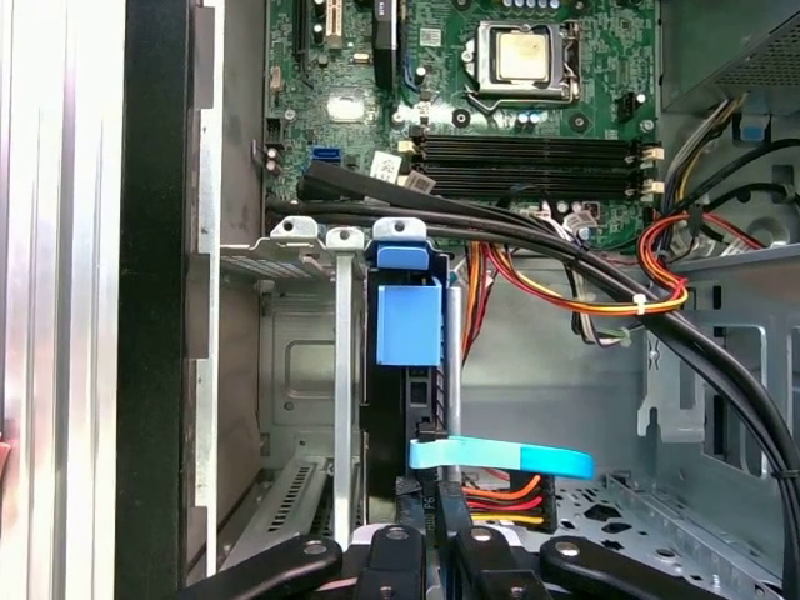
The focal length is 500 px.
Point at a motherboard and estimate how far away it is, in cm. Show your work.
Location: (518, 103)
Edge pixels: (266, 123), (655, 123)
Size in the image = 655 − 266 = 389 px
Actual size ≈ 24.3 cm
Depth = focal length × actual size ÷ size in the image = 500 × 24.3 ÷ 389 = 31.2 cm
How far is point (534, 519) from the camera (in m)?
0.167
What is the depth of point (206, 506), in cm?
14.8
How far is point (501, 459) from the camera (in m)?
0.154
